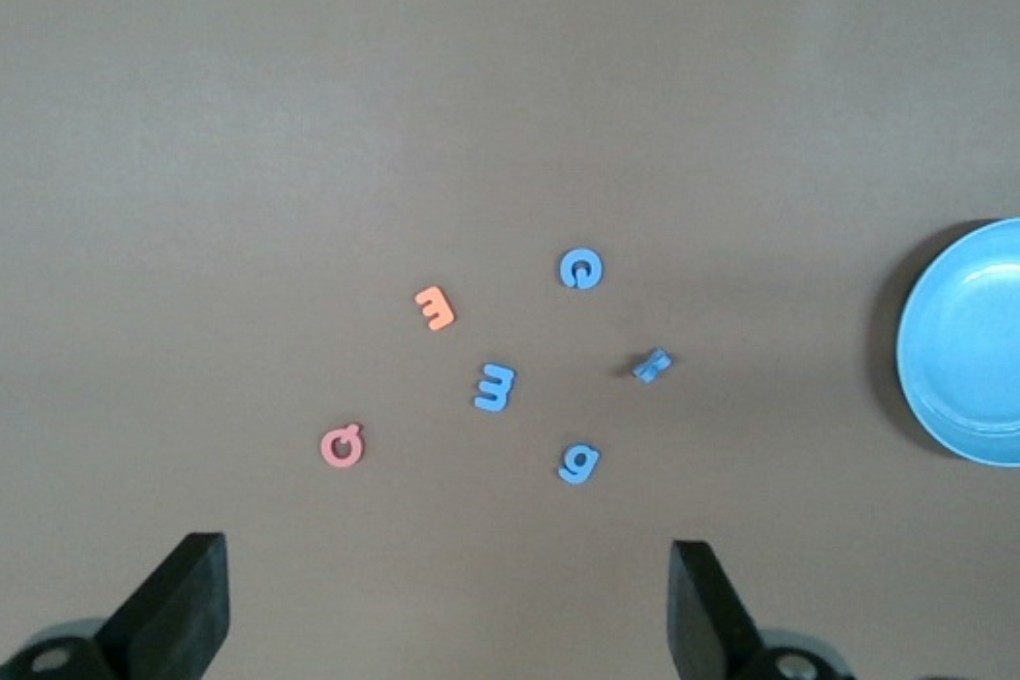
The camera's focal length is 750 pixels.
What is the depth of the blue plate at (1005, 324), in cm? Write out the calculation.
Actual size ≈ 19.5 cm
Edges: (1004, 221), (1004, 465)
Apparent size = 465 − 221 = 244 px
Depth = focal length × actual size / apparent size = 750 × 19.5 / 244 = 59.9 cm
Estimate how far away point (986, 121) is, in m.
0.585
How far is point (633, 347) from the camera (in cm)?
60.5
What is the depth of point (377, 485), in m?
0.619
